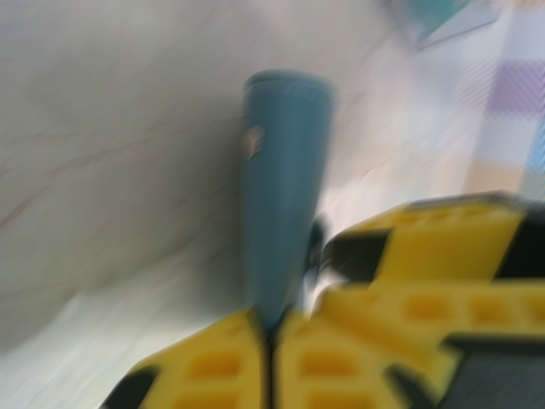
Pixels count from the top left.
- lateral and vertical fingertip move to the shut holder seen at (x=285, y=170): right by 0.3 cm; up by 4.5 cm
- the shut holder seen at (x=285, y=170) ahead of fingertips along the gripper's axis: 0.6 cm
